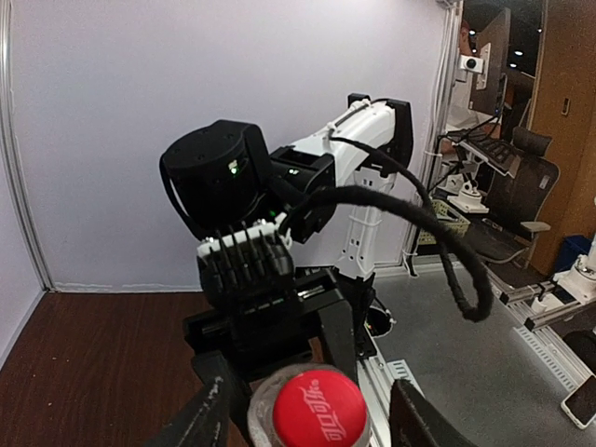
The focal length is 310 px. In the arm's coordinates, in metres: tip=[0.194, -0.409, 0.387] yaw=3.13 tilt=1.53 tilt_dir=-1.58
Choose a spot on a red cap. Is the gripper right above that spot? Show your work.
Red cap: at (319, 409)
Where the gripper would land: (309, 395)
Offset right in the image ~ 0.003 m
Offset up in the image ~ -0.010 m
Image right, in the arm's axes = (cos(yaw), sin(yaw)) = (cos(3.13), sin(3.13)) = (-1.000, 0.012)
Image up, in the arm's axes = (-sin(yaw), cos(yaw)) = (-0.012, -1.000)
Move = offset right * image right + offset up * image up = 0.003 * (-1.000, 0.012) + (-0.010) * (-0.012, -1.000) = (-0.003, 0.010) m
New position = tip + move = (0.194, -0.409) + (-0.003, 0.010) = (0.191, -0.399) m
Length of the move = sqrt((-0.003)**2 + 0.010**2) = 0.010 m
Lined up (within 0.02 m)? 0.010 < 0.02, so yes
